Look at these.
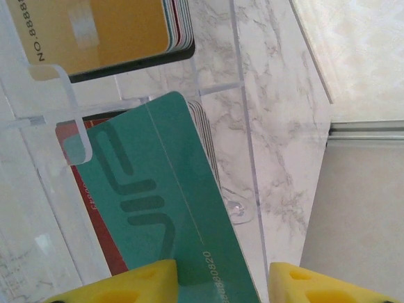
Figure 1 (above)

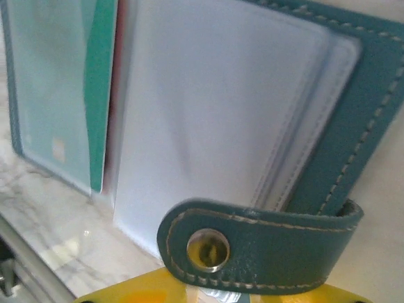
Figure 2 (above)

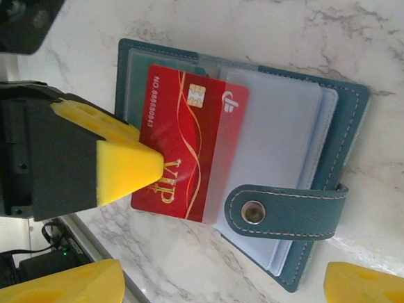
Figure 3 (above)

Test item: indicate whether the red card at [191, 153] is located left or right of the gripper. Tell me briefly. Left, I think.
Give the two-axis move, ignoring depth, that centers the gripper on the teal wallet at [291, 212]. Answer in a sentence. Correction is 2.7 centimetres to the right and 1.0 centimetres up.
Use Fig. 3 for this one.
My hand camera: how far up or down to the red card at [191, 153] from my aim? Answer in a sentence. Moving 1.7 centimetres up aligns it.
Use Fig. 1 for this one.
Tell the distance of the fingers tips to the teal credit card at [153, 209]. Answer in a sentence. It's 3.3 centimetres.
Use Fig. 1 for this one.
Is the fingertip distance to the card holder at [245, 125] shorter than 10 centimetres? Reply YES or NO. NO
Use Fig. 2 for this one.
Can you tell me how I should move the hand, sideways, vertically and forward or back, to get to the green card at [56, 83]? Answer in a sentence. That's 7.5 centimetres to the left, 5.6 centimetres up and 5.4 centimetres forward.
